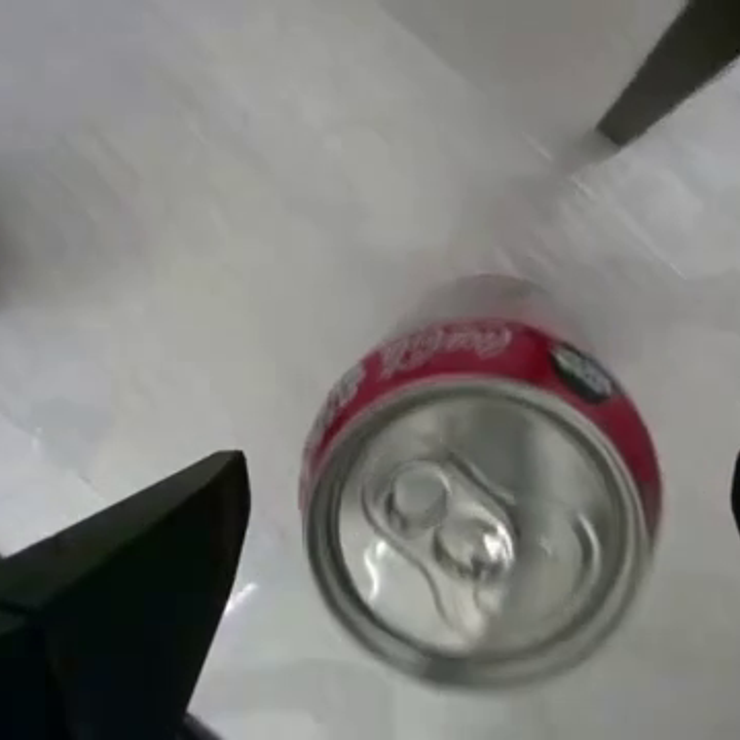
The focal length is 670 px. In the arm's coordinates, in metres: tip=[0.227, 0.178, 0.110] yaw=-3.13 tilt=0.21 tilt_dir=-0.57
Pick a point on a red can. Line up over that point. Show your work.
Red can: at (482, 516)
Where the gripper would land: (503, 478)
Offset right in the picture ≈ -0.003 m
Offset up in the picture ≈ -0.006 m
Picture right, in the arm's axes = (cos(yaw), sin(yaw)) = (cos(-3.13), sin(-3.13)) = (-1.000, -0.012)
Picture up, in the arm's axes = (-sin(yaw), cos(yaw)) = (0.012, -1.000)
Move = offset right × picture right + offset up × picture up = -0.003 × (-1.000, -0.012) + (-0.006) × (0.012, -1.000) = (0.003, 0.006) m
Target = tip + move = (0.227, 0.178) + (0.003, 0.006) = (0.230, 0.184) m
Length of the move = √(0.003² + 0.006²) = 0.007 m
Lined up already (within 0.02 m)? 0.007 < 0.02, so yes
